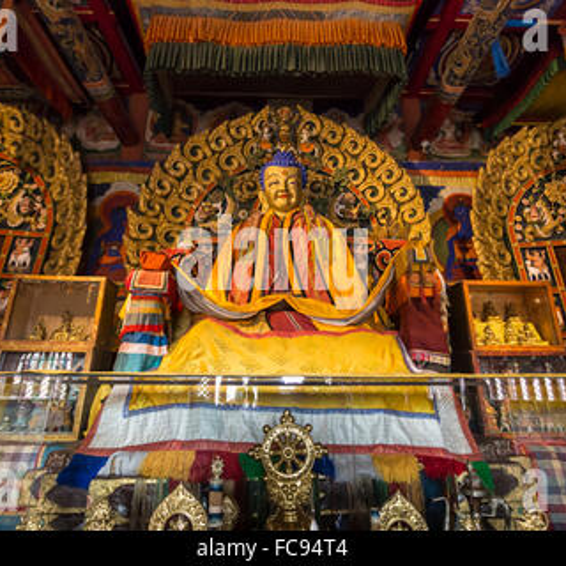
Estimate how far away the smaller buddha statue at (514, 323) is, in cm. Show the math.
Edges: (513, 304), (513, 344)
Actual span: about 32.1 cm
Span in pixels = 344 - 304 = 40 px
Focal length: about 420 px
Depth = focal length * actual span / span in pixels = 420 * 32.1 / 40 = 337.1 cm
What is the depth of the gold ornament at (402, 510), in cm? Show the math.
Edges: (376, 522), (426, 522)
Actual span: about 19.1 cm
Span in pixels = 426 - 376 = 50 px
Depth = focal length * actual span / span in pixels = 420 * 19.1 / 50 = 160.4 cm
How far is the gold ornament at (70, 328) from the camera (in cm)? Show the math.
Edges: (51, 334), (88, 334)
Actual span: about 29.7 cm
Span in pixels = 88 - 51 = 37 px
Depth = focal length * actual span / span in pixels = 420 * 29.7 / 37 = 337.1 cm
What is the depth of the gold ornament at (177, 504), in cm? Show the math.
Edges: (148, 520), (207, 519)
Actual span: about 22.0 cm
Span in pixels = sqrt((207 - 148)^2 + (520 - 519)^2) = 59 px
Depth = focal length * actual span / span in pixels = 420 * 22.0 / 59 = 156.6 cm
